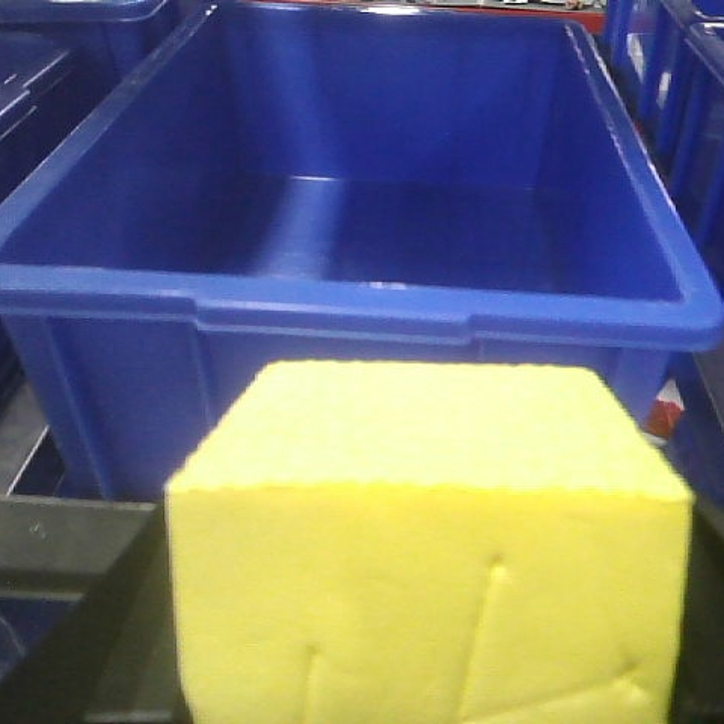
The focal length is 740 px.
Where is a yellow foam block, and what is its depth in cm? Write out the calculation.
Pixel: (412, 543)
Edges: (171, 543), (687, 543)
Apparent size = 687 − 171 = 516 px
True size ≈ 5.6 cm
Distance = focal length × true size / apparent size = 740 × 5.6 / 516 = 8.0 cm
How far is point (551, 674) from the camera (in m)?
0.09
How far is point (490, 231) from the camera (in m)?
0.72
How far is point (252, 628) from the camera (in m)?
0.08
